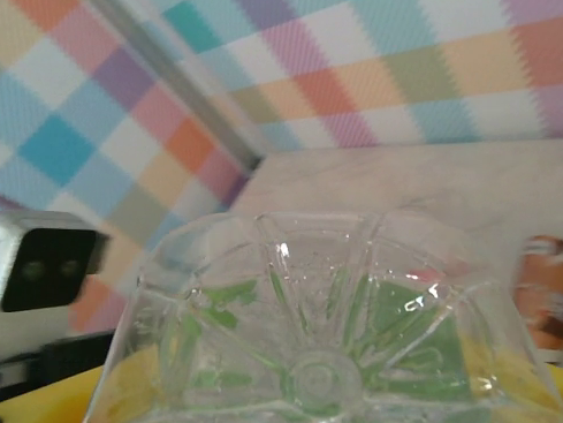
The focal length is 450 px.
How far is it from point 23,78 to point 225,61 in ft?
1.020

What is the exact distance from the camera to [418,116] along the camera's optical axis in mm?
650

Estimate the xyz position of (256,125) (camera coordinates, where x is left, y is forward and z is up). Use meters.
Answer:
(0.049, 0.893, 0.171)

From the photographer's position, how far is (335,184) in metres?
0.752

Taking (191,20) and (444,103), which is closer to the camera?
(444,103)

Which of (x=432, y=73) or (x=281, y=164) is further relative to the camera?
(x=281, y=164)

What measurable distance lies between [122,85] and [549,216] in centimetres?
70.6

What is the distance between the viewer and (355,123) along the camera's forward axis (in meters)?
0.739

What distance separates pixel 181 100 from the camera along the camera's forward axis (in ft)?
2.928

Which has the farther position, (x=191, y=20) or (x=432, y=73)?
(x=191, y=20)

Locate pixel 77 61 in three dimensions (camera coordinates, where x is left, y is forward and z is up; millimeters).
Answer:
(337, 760, 249)

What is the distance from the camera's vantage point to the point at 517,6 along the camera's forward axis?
445 millimetres

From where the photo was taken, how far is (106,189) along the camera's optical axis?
0.805 meters

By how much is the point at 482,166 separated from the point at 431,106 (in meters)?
0.111

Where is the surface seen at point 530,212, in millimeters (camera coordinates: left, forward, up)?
(-289, 505, -2)

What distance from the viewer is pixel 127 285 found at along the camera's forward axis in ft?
2.756

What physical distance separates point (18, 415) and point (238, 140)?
3.003 feet

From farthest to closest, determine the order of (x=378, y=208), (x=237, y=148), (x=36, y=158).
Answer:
(x=237, y=148), (x=36, y=158), (x=378, y=208)

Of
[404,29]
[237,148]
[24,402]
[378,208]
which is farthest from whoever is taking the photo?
[237,148]

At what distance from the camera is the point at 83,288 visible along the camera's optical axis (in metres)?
0.233

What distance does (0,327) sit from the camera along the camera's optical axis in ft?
0.717

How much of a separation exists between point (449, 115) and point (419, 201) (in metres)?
0.128

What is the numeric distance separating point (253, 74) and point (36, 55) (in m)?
0.339
